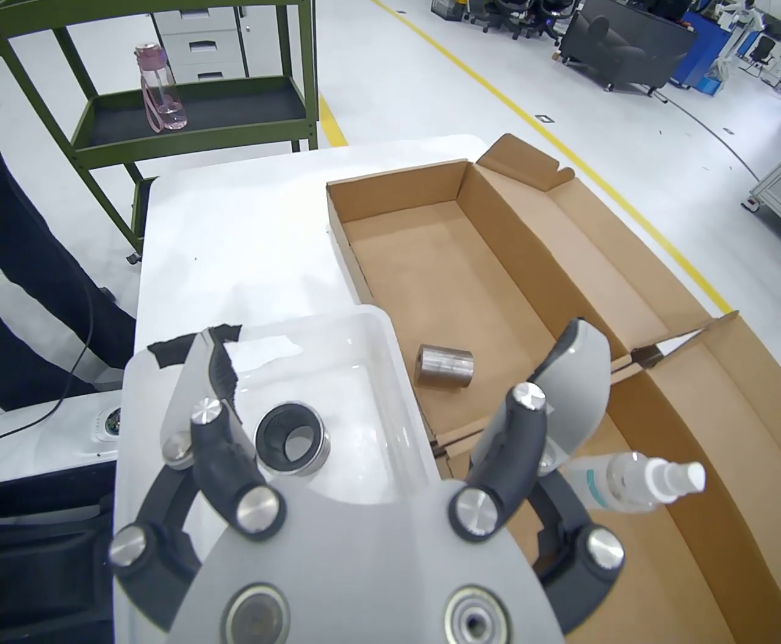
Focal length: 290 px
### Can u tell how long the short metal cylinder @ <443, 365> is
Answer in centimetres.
5.6 cm

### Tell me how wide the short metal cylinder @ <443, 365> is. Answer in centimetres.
4.0 cm

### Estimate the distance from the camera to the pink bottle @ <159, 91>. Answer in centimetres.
76.8 cm

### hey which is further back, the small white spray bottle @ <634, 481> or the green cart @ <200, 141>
the green cart

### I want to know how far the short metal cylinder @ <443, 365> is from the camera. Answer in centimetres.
28.0 cm

